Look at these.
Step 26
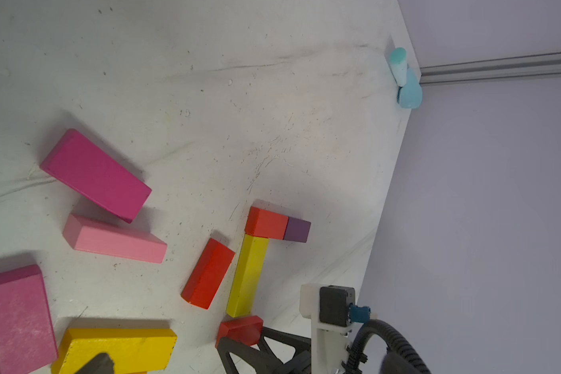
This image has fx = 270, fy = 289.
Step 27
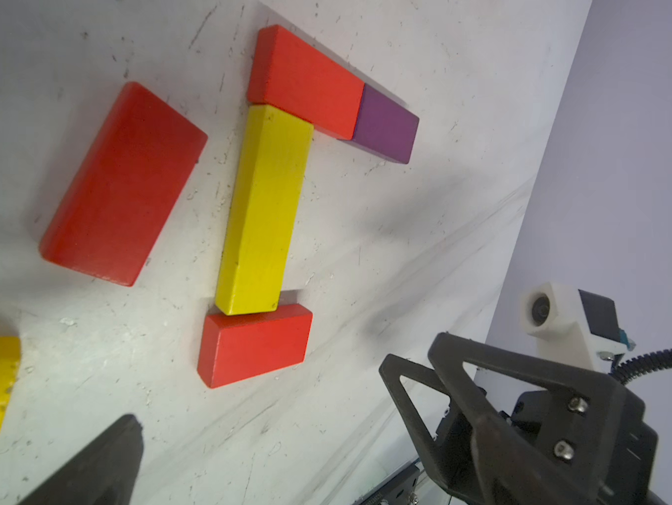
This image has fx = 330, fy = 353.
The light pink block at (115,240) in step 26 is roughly 0.7 in across.
